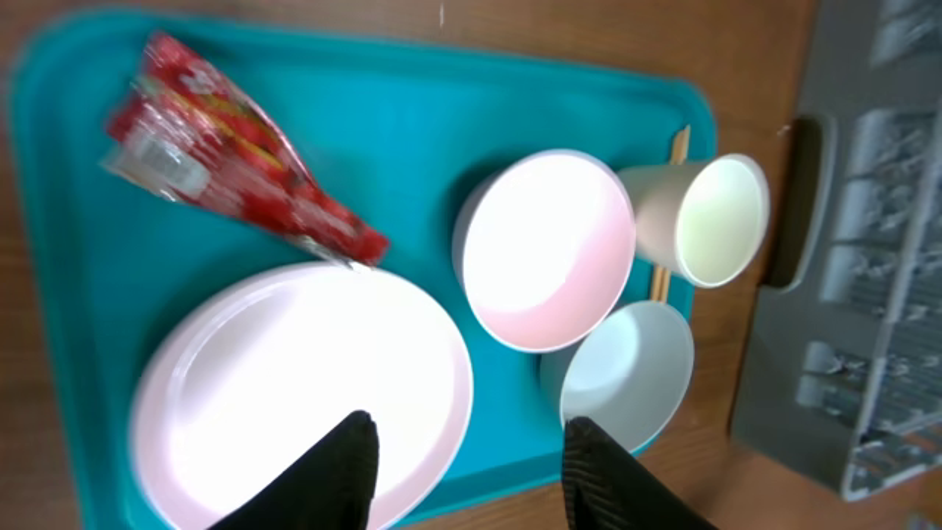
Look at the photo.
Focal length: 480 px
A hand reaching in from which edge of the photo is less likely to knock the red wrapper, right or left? right
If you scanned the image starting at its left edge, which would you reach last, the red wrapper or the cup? the cup
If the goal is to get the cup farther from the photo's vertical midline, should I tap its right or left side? left
